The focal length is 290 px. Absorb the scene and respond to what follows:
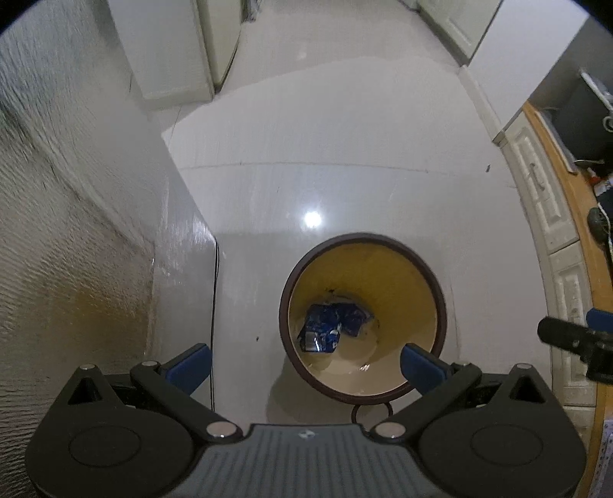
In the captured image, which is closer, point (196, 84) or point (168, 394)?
point (168, 394)

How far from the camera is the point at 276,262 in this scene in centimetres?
67.4

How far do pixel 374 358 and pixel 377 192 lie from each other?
1.445ft

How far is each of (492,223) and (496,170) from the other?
250 mm

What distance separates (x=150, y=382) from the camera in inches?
3.17

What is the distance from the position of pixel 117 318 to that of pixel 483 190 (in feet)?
3.314

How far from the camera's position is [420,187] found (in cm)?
76.4

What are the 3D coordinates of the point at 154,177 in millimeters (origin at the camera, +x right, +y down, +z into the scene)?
(-168, -113, 272)

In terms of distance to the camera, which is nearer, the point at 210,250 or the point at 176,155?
the point at 210,250

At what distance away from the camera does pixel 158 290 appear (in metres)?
0.289

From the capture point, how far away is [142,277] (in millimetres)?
250

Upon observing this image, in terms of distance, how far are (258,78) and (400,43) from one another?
0.806 metres

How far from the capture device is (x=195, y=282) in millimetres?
449

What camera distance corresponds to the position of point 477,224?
2.461 feet

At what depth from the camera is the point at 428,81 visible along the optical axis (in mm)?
928

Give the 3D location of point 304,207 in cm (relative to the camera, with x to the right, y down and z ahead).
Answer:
(-0.5, -18.5, 71.6)

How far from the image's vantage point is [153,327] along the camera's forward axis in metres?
0.273

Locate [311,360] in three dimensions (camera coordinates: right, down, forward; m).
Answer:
(0.012, 0.174, 0.597)

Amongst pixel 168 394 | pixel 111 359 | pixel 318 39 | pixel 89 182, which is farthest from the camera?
pixel 318 39

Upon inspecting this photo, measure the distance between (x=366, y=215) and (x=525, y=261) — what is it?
0.575 m

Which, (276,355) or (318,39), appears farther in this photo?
(318,39)

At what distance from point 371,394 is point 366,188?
0.561 m

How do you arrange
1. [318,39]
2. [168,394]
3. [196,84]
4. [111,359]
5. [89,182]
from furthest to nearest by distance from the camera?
1. [318,39]
2. [196,84]
3. [111,359]
4. [89,182]
5. [168,394]
